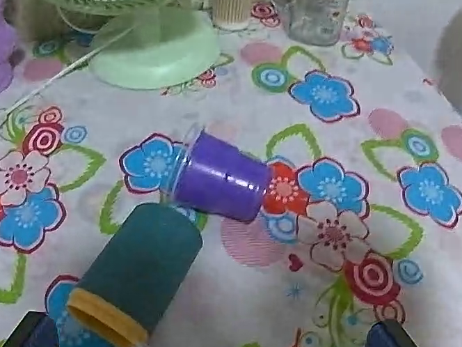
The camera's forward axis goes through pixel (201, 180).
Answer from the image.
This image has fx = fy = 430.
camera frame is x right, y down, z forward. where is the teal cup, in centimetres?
-5.3, 4.8, 30.8

